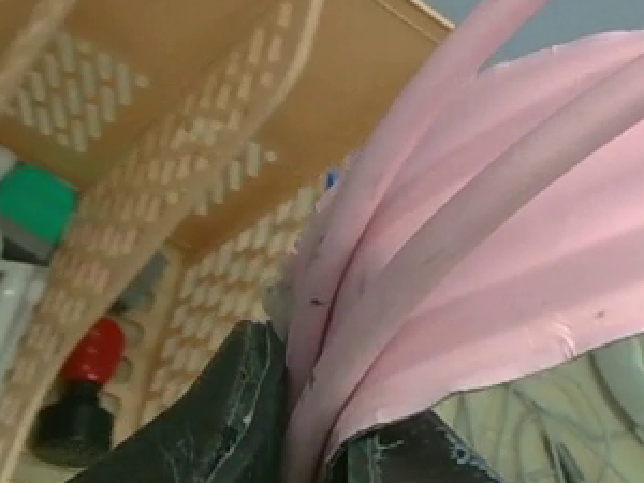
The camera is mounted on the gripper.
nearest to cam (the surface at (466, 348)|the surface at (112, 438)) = the surface at (466, 348)
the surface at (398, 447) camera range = 0.092 meters
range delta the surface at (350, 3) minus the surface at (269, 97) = 0.079 meters
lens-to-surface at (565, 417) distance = 0.770 meters
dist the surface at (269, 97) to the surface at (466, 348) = 0.266 meters
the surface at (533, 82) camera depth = 0.112 meters
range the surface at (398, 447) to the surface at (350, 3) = 0.362 meters
